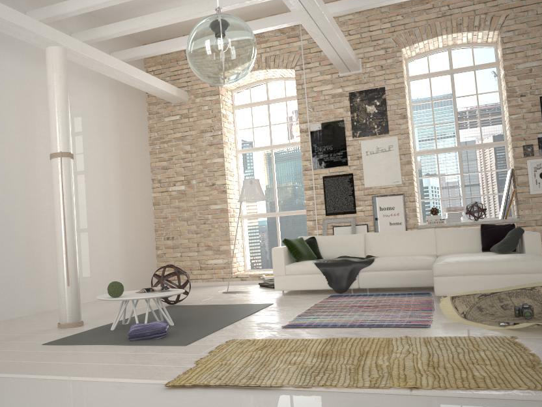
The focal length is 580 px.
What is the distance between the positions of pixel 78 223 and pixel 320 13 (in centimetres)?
468

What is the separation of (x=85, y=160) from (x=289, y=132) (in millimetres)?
3936

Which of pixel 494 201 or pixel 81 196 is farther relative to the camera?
pixel 494 201

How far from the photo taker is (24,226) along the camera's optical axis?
24.7ft

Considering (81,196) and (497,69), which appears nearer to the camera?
(81,196)

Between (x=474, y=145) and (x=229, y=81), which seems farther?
(x=474, y=145)

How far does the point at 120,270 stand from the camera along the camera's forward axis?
9.76 metres

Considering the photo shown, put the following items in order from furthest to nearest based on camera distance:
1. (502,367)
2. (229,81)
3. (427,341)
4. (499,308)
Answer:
(499,308) → (427,341) → (229,81) → (502,367)

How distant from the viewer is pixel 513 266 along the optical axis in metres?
6.30

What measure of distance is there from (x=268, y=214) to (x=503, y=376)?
7.92 m

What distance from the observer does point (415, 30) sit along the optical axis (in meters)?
9.77

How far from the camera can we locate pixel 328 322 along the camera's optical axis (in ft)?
18.1

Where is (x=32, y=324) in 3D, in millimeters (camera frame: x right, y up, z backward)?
(-2763, -1411, -6480)

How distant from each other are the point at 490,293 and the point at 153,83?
6319mm

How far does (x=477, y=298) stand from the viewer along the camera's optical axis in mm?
5514

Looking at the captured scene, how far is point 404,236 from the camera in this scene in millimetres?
8443

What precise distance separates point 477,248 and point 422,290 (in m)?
0.95

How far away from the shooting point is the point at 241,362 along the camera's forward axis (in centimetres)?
393

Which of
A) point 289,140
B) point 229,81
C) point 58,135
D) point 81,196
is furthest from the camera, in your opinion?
point 289,140

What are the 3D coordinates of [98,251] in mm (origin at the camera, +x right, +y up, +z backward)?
(-2800, -780, -9167)

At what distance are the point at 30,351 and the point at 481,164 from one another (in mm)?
7900

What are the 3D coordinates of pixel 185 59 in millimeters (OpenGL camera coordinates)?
(-1636, 2749, -10989)

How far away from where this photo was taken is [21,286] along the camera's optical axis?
24.2 ft
